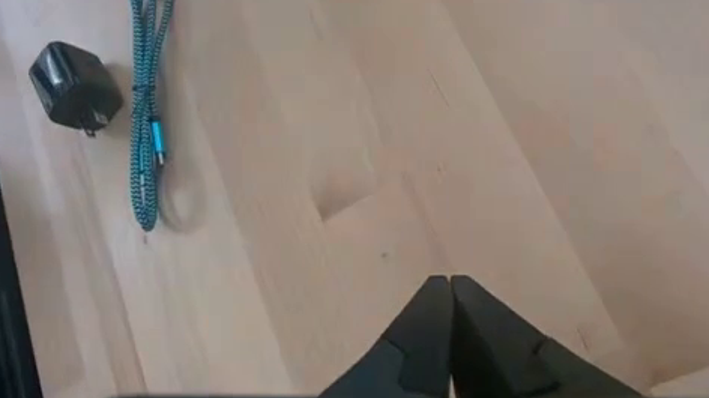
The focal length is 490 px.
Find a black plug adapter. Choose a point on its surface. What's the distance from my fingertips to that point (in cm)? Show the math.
Where the fingertips would meet: pixel (447, 307), depth ≈ 10.9 cm
Black plug adapter: pixel (78, 92), depth ≈ 27.3 cm
Forward = object depth - fingertip depth = 27.3 - 10.9 = 16.4 cm
Right of the fingertips ≈ -19.2 cm
Down from the fingertips ≈ -9.3 cm
Distance = √(forward² + right² + down²) = √(16.4² + (-19.2)² + (-9.3)²) = 26.9 cm
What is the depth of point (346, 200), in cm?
24.1
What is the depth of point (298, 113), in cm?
25.4
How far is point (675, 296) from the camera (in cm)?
17.9
